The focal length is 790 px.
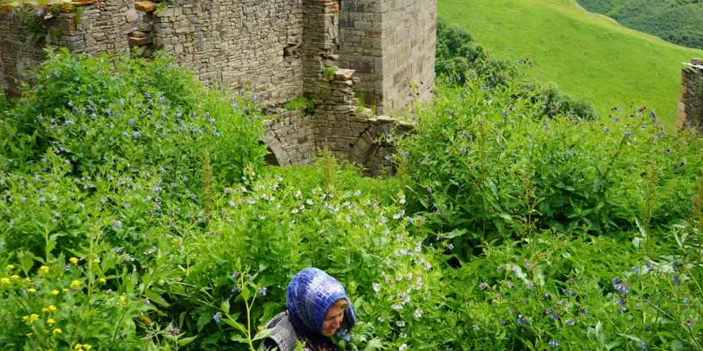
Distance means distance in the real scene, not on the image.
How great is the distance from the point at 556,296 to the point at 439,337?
0.77 metres

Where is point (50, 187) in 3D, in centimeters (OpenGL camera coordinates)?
(-208, -8, -548)

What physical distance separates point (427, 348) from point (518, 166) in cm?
215

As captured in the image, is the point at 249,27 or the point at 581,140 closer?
the point at 581,140

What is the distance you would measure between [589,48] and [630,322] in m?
35.0

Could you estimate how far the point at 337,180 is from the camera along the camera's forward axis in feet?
24.4

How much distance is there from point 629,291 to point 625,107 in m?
29.5

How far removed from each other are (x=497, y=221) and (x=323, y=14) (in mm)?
7220

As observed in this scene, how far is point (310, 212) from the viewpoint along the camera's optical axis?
18.0ft

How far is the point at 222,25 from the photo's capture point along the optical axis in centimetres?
1137

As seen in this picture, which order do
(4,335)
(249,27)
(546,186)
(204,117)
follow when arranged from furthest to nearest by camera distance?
1. (249,27)
2. (204,117)
3. (546,186)
4. (4,335)

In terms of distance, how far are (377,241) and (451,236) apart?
4.03 feet

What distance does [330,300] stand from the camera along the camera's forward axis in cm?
386

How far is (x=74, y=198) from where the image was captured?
221 inches

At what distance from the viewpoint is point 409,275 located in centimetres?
477

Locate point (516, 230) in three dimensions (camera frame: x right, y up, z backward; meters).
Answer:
(1.26, -0.42, -6.02)

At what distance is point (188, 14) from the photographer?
10.8 m

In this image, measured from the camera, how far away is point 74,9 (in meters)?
9.47

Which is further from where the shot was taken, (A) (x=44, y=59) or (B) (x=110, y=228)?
(A) (x=44, y=59)

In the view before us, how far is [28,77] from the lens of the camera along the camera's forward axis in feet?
34.3

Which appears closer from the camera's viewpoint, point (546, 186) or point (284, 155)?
point (546, 186)

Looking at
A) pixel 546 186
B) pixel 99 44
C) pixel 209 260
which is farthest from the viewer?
pixel 99 44

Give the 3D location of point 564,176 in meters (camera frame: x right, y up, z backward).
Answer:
(1.74, -0.01, -6.45)
